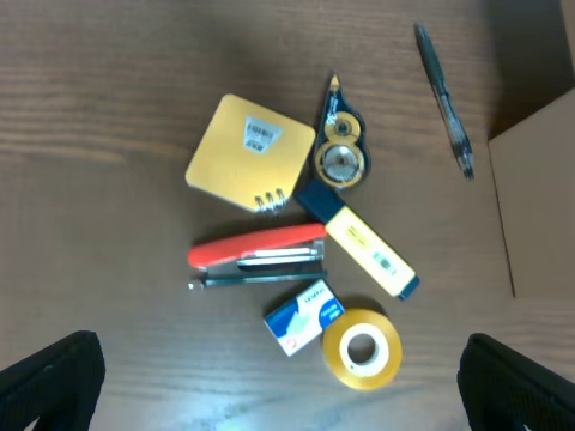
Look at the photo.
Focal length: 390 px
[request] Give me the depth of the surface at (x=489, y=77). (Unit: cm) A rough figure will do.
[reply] 35
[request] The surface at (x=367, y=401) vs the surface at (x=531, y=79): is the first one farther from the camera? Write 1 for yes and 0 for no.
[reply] 0
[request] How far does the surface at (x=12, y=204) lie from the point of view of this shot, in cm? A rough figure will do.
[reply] 29
